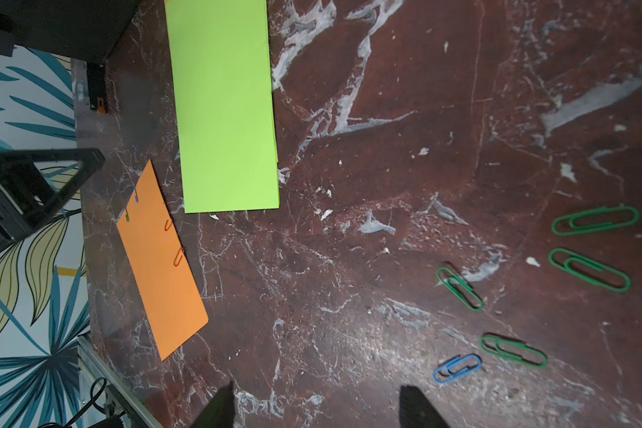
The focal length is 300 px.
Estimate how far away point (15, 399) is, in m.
0.63
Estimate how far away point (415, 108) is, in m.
0.17
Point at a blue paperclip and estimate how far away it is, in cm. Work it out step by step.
Position in the image: (449, 373)
Edges: (434, 377), (479, 357)
Span in the image = sqrt((479 - 434)^2 + (377 - 357)^2) = 49 px
Actual span: about 2.9 cm
Distance from the camera = focal length * actual span / span in the image = 300 * 2.9 / 49 = 17.8 cm
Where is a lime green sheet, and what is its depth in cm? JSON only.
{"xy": [216, 10], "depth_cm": 27.6}
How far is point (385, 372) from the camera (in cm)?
20.1
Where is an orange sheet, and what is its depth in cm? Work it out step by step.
Position in the image: (174, 307)
Edges: (135, 191), (185, 340)
Span in the image = sqrt((185 - 135)^2 + (340 - 191)^2) = 157 px
Actual span: about 20.6 cm
Distance from the camera = focal length * actual span / span in the image = 300 * 20.6 / 157 = 39.4 cm
